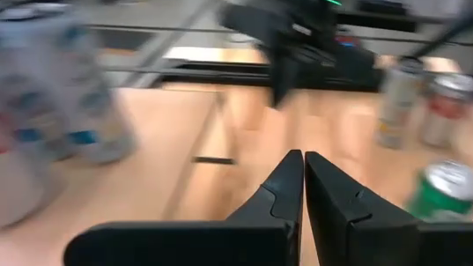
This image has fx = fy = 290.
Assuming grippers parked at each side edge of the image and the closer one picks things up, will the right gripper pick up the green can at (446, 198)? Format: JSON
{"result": "yes"}

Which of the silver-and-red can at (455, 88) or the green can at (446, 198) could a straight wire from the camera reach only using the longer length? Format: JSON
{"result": "the silver-and-red can"}

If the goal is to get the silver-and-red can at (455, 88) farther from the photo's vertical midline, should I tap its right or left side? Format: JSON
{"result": "left"}

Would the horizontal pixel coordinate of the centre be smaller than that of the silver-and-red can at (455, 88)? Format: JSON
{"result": "yes"}

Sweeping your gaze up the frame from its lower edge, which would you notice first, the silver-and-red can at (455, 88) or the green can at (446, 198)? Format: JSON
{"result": "the green can"}

